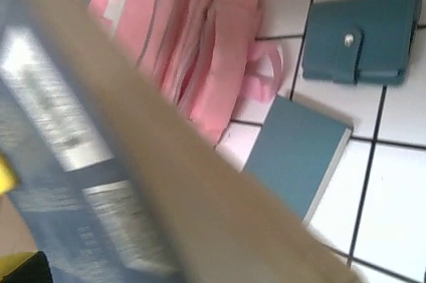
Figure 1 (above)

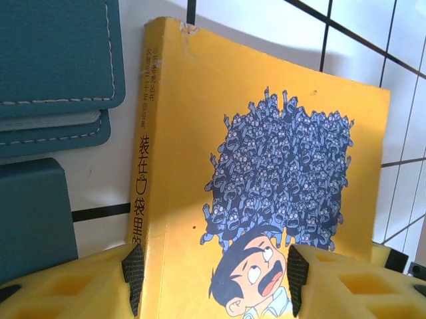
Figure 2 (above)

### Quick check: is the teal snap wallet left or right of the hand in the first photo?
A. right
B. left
A

